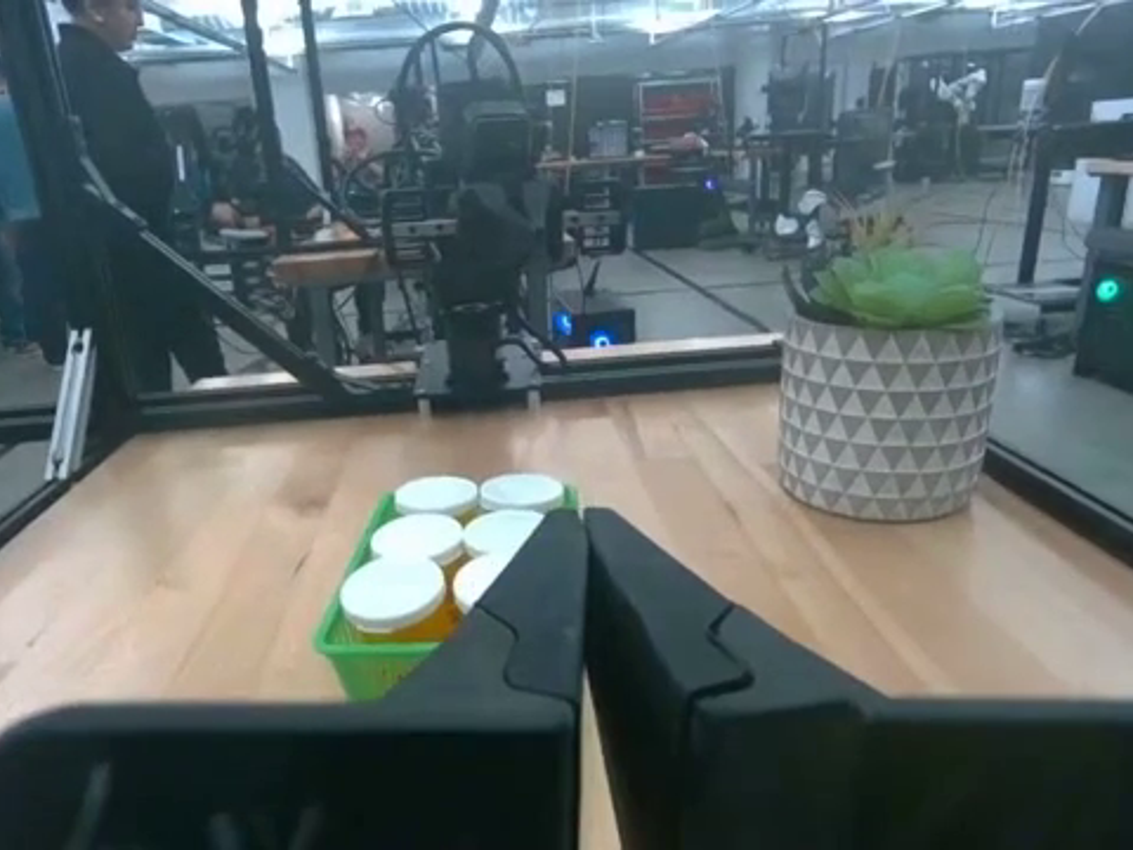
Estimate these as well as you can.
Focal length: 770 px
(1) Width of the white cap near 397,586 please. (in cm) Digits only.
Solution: 4.5
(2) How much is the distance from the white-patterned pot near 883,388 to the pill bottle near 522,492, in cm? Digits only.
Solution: 23.3
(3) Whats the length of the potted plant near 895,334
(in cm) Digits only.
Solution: 19.0
